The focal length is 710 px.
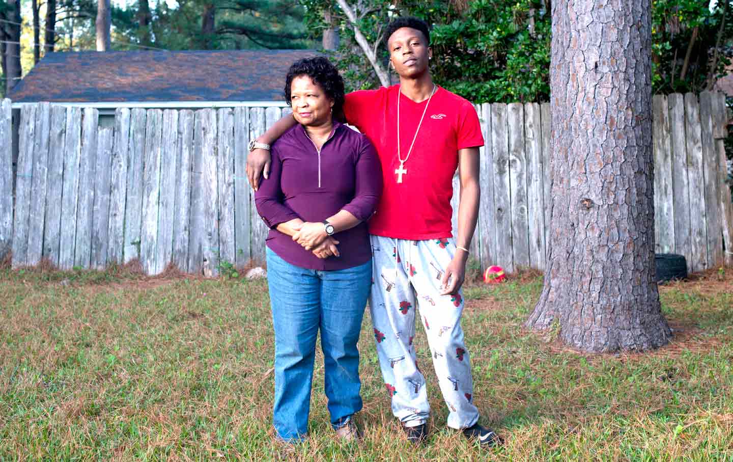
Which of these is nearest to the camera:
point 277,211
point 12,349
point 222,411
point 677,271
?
point 277,211

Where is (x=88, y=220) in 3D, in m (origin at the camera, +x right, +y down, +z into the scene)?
(-3.17, -0.12, 8.04)

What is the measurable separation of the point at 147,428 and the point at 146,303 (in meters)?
3.13

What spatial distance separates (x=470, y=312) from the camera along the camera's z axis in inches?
239

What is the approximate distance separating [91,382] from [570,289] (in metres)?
3.20

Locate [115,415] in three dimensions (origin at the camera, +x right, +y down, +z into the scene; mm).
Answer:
(-1282, 945, 3611)

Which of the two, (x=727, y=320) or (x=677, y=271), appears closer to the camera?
(x=727, y=320)

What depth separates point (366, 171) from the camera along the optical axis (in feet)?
10.0

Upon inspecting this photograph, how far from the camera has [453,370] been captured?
3.15 meters

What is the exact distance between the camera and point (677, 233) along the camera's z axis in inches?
305

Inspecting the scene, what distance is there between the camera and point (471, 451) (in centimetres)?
314

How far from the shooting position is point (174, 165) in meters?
8.09

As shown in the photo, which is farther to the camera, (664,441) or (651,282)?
(651,282)

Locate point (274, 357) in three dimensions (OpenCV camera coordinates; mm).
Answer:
(-614, 843, 4695)

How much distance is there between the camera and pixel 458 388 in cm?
317

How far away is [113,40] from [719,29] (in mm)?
23542

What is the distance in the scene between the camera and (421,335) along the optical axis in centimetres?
528

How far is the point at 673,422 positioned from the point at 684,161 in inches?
197

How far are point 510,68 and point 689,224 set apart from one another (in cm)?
261

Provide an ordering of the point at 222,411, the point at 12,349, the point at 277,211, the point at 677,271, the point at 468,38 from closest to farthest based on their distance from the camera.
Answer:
the point at 277,211, the point at 222,411, the point at 12,349, the point at 677,271, the point at 468,38

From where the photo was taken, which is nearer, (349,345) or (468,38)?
(349,345)

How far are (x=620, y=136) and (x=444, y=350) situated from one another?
251cm

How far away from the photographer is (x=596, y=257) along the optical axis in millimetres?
4844
